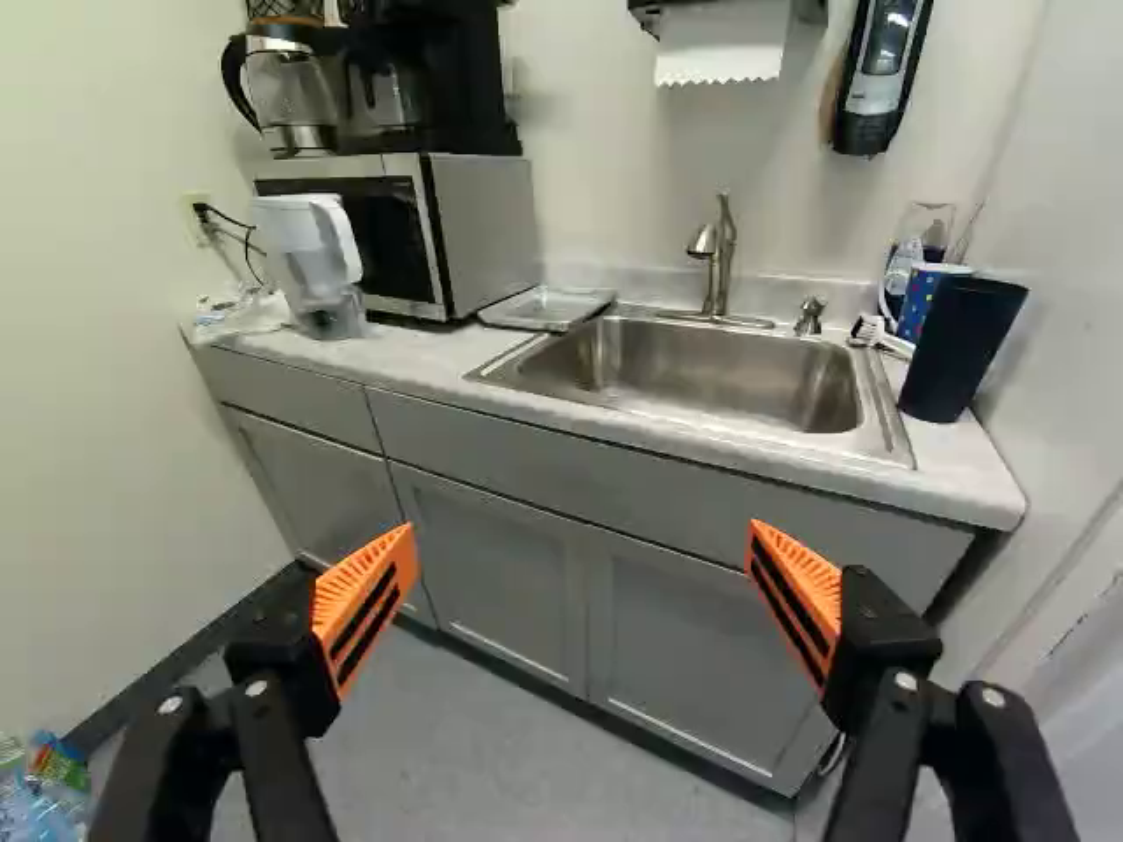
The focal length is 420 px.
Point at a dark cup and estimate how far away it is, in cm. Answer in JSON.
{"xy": [972, 314], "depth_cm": 45.1}
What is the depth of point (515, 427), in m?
0.626
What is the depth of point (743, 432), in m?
0.527
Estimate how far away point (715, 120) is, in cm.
81.4
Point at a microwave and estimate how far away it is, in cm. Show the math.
Position in the image: (443, 223)
Endpoints: (396, 153), (396, 313)
Apparent span = 313 - 153 = 160 px
Actual span ~ 28.1 cm
Distance = focal length * actual span / apparent span = 420 * 28.1 / 160 = 73.8 cm
